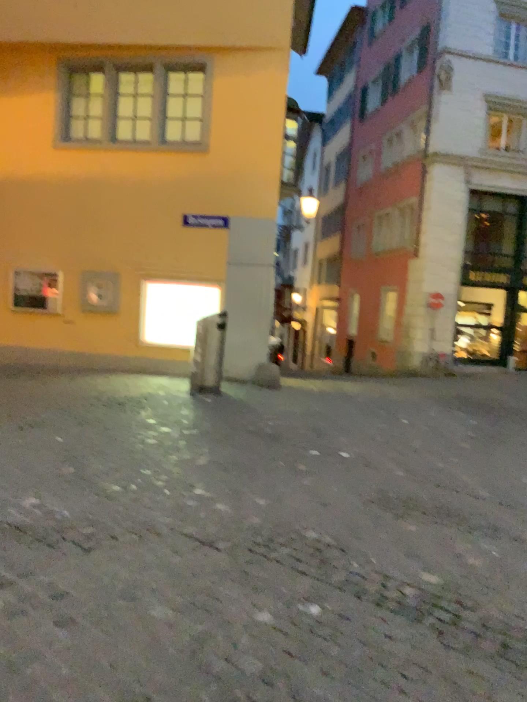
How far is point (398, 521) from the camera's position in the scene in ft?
12.0

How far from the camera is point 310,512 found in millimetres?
3717

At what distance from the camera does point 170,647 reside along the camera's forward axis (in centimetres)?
218

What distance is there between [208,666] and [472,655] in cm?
102

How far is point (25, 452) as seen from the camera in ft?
15.2

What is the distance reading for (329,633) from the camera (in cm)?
233

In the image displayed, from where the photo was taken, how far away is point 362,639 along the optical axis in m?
2.31

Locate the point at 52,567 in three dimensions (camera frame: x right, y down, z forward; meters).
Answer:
(-1.00, 1.07, 2.77)

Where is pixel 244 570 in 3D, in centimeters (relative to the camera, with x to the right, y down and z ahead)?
(-9, 111, 285)

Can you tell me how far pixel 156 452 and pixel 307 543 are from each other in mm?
2012

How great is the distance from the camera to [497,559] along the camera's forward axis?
319 centimetres

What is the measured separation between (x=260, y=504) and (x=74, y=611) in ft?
5.28

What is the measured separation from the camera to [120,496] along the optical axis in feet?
12.5

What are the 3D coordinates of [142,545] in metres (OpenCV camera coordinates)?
(-0.63, 1.07, 3.08)

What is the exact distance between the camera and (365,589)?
8.91 ft
